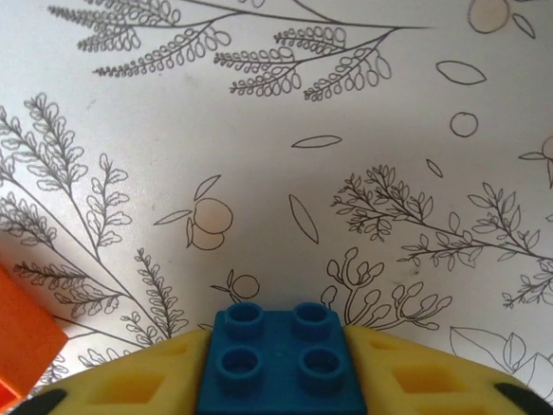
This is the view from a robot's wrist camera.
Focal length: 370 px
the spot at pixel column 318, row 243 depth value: 9.1 cm.
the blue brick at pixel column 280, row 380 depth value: 7.5 cm.
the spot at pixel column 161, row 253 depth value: 9.0 cm.
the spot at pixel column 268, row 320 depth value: 9.2 cm.
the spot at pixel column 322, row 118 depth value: 8.1 cm.
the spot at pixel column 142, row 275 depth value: 9.2 cm.
